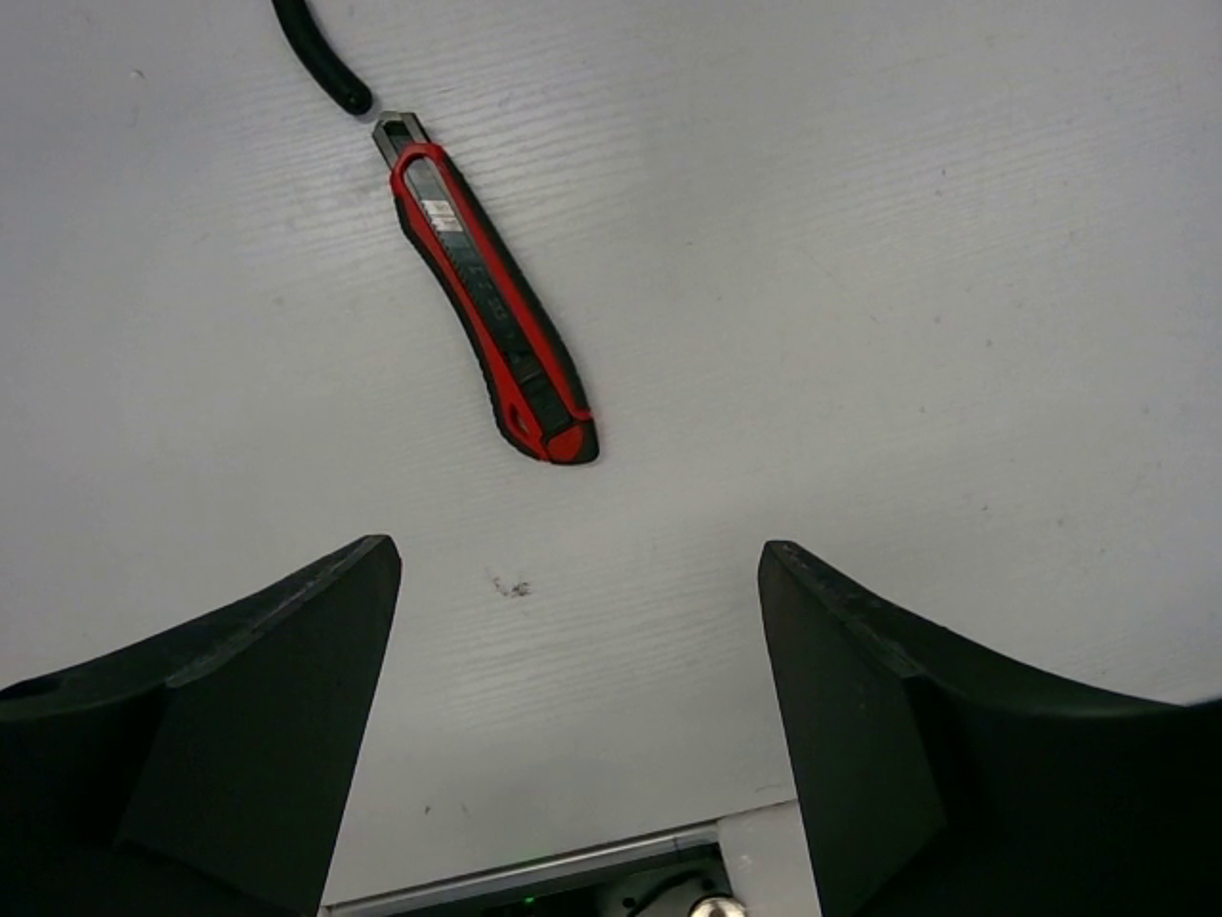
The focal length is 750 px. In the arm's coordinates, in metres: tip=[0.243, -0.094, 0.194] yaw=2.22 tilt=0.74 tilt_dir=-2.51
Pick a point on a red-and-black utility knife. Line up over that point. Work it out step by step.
Red-and-black utility knife: at (493, 316)
Going straight down, the gripper lands at: (585, 452)
Gap right in the picture ≈ -0.038 m
Gap up in the picture ≈ 0.056 m
Picture right, in the arm's axes = (cos(yaw), sin(yaw)) = (cos(2.22), sin(2.22)) = (-0.605, 0.797)
Picture up, in the arm's axes = (-sin(yaw), cos(yaw)) = (-0.797, -0.605)
Move = gap right × picture right + gap up × picture up = -0.038 × (-0.605, 0.797) + 0.056 × (-0.797, -0.605) = (-0.022, -0.064) m
New position = tip + move = (0.243, -0.094) + (-0.022, -0.064) = (0.221, -0.158) m
Distance to move = √((-0.022)² + (-0.064)²) = 0.068 m
Already lined up (within 0.02 m)? 0.068 ≥ 0.02, so no
